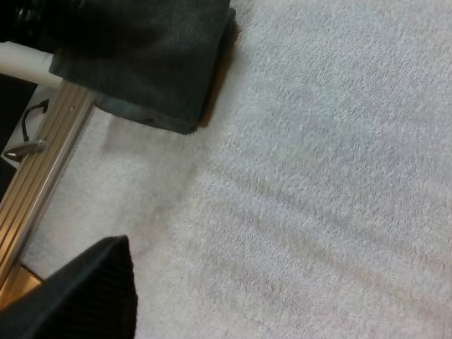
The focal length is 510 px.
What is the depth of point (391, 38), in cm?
44.7
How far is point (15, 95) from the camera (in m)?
1.140
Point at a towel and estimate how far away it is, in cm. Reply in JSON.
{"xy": [159, 6], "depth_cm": 48.7}
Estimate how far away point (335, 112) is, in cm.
45.0
